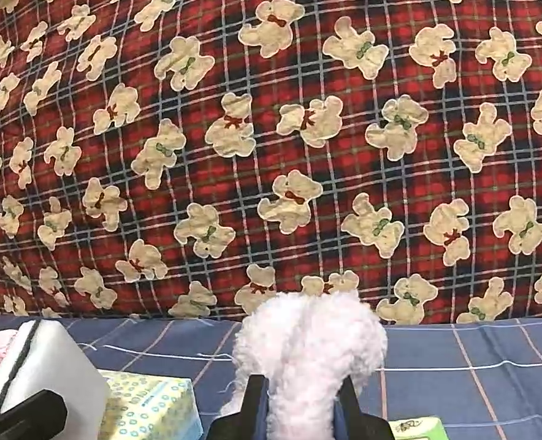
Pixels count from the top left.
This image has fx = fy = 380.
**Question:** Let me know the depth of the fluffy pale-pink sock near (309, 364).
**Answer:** 10.2 centimetres

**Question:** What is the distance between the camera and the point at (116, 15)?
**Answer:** 44.4 centimetres

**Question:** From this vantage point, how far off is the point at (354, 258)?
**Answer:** 43.5 centimetres

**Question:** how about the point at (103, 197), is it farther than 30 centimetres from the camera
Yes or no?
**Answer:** yes

